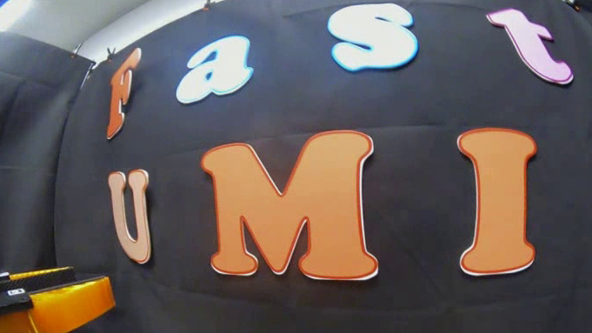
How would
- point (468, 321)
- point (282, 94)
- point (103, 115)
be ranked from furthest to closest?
point (103, 115) > point (282, 94) > point (468, 321)

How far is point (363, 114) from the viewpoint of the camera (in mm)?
522

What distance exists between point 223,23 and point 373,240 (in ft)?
2.481

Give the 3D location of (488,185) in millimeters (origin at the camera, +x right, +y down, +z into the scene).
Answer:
(348, 21, 421)

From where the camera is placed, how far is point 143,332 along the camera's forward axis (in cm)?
64.8

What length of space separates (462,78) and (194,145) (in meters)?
0.617

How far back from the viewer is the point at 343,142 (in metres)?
0.523

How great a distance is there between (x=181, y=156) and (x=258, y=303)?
1.444 ft

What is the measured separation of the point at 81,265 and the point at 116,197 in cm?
37.1

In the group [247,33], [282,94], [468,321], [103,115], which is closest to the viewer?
[468,321]

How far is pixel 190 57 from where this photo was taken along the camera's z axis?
70.5 cm

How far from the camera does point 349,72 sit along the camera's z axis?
0.548 metres

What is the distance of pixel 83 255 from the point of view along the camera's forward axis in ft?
2.429

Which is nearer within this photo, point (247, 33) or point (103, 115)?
point (247, 33)

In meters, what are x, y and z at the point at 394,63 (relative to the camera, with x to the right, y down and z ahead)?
(0.193, -0.250, 0.518)

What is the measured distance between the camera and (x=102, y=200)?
2.414 feet

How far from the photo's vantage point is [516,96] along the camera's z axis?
423 mm

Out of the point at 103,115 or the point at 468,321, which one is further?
the point at 103,115

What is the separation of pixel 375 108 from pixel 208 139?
0.379 m

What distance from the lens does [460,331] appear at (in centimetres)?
38.9

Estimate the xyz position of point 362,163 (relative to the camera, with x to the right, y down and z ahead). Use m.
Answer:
(0.121, -0.008, 0.504)

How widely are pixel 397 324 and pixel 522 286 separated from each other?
0.912ft
